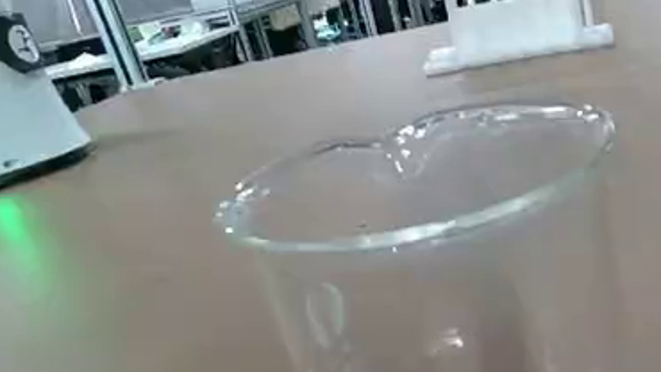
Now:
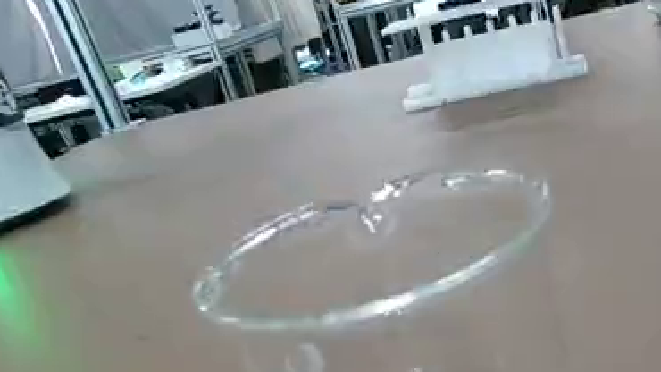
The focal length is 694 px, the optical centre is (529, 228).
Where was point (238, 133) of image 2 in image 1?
[257, 92]
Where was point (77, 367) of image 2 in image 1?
[97, 307]
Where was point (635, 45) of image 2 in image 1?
out of view
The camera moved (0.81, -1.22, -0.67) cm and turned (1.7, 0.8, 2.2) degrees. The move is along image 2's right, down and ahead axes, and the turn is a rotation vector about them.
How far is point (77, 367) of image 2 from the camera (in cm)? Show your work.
Same point in image 1: (97, 307)
Lens distortion: small
With the camera's turn undone = (97, 307) rotated by (-1.7, -0.8, -2.2) degrees = (85, 346)
Disparity in y = 346 - 367 = -21 px
Pixels from centre = 346 - 228 = 118 px
Depth = (focal length × move down - pixels from centre × move ahead) / disparity = (694 × (-1.22) - 118 × (-0.67)) / (-21) = (-846.68 - (-79.06)) / (-21) = -767.62 / (-21) = 36.6 cm
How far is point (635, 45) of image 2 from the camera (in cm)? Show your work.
Same point in image 1: out of view, so can't triangulate
Estimated depth ≈ 91.0 cm
